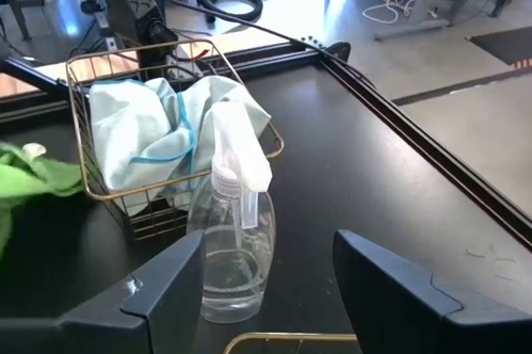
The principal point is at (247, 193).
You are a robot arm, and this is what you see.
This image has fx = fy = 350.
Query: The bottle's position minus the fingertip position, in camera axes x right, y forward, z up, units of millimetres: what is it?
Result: (-25, 198, -47)
